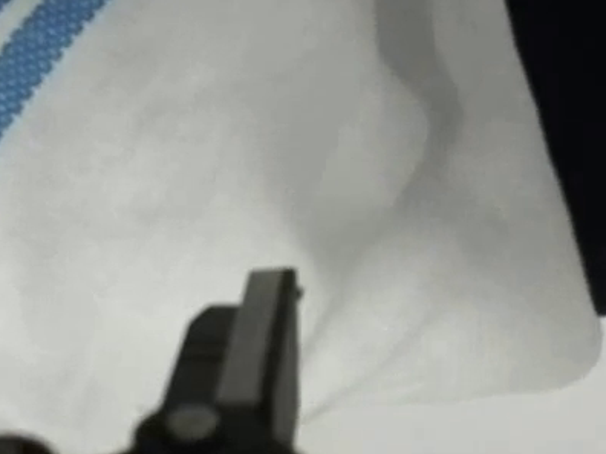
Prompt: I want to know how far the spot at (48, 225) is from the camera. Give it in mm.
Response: It's about 198 millimetres away.

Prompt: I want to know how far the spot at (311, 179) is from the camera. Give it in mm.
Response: It's about 183 millimetres away.

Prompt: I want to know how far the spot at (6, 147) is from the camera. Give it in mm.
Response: It's about 200 millimetres away.

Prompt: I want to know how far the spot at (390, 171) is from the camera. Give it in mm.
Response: It's about 180 millimetres away.

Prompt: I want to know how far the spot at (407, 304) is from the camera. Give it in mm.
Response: It's about 196 millimetres away.

